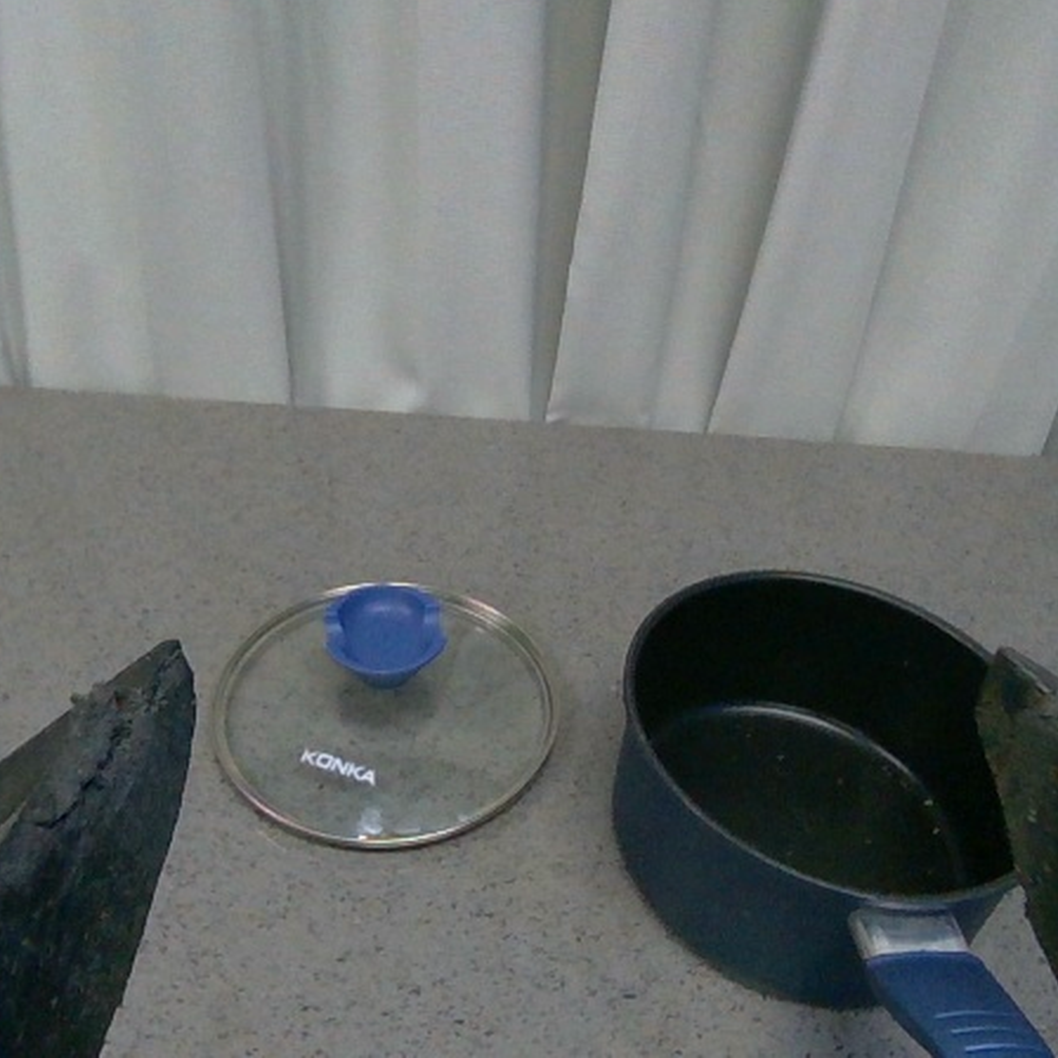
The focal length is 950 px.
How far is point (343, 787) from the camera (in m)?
0.430
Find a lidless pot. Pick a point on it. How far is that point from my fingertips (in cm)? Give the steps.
Where the fingertips would meet: at (588, 677), depth ≈ 10.2 cm
Lidless pot: at (709, 858), depth ≈ 33.5 cm
Forward = object depth - fingertip depth = 33.5 - 10.2 = 23.3 cm
Right of the fingertips ≈ 6.7 cm
Down from the fingertips ≈ 10.7 cm
Straight-line distance = √(forward² + right² + down²) = √(23.3² + 6.7² + 10.7²) = 26.5 cm
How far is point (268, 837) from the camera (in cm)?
40.8
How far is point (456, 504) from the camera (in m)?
0.628
